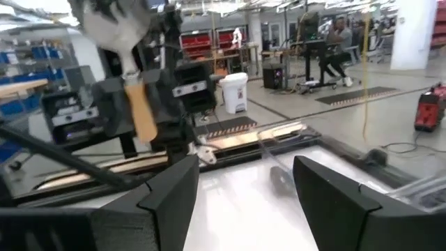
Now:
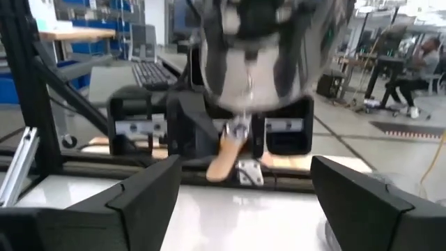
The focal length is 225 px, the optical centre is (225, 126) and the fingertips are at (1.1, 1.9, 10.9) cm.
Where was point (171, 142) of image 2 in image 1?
[102, 119]
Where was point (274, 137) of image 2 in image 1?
[187, 100]
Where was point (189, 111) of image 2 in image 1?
[110, 90]
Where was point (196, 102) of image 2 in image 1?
[115, 83]
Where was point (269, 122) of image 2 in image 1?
[178, 88]
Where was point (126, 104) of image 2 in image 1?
[58, 103]
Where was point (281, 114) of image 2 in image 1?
[190, 81]
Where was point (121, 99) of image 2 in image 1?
[52, 99]
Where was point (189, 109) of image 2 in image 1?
[110, 90]
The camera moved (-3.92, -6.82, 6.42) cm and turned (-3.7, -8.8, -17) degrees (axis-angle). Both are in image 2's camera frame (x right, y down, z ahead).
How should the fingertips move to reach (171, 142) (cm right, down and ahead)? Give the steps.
Same point in image 1: (102, 119)
Lens distortion: small
With the camera's turn undone = (102, 119) rotated by (3.7, 8.8, 17) degrees = (151, 77)
Shift in y = 77 − 142 = -65 px
Pixels from centre = 77 − 126 = -49 px
Depth = (focal length × move down − pixels from centre × move ahead) / shift = (225 × (-6.82) − (-49) × 6.42) / (-65) = (-1534.5 − (-314.58)) / (-65) = -1219.92 / (-65) = 18.8 cm
Right of the camera = (x − centre x) × depth / focal length = (171 − 225) × 18.8 / 225 = -4.5 cm
Down from the camera = (y − centre y) × depth / focal length = (142 − 126) × 18.8 / 225 = 1.3 cm
From the fingertips = (right, down, depth) − fingertips = (-4.5, 1.3, 18.8) − (1.1, 1.9, 10.9) = (-5.6, -0.6, 7.9) cm
Between the fingers? no
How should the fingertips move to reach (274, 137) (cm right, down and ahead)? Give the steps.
Same point in image 1: (187, 100)
Lens distortion: small
With the camera's turn undone = (187, 100) rotated by (3.7, 8.8, 17) degrees = (233, 81)
Shift in y = 81 − 137 = -56 px
Pixels from centre = 81 − 126 = -45 px
Depth = (focal length × move down − pixels from centre × move ahead) / shift = (225 × (-6.82) − (-45) × 6.42) / (-56) = (-1534.5 − (-288.9)) / (-56) = -1245.6 / (-56) = 22.2 cm
Right of the camera = (x − centre x) × depth / focal length = (274 − 225) × 22.2 / 225 = 4.8 cm
Down from the camera = (y − centre y) × depth / focal length = (137 − 126) × 22.2 / 225 = 1.1 cm
From the fingertips = (right, down, depth) − fingertips = (4.8, 1.1, 22.2) − (1.1, 1.9, 10.9) = (3.7, -0.8, 11.3) cm
Between the fingers? no
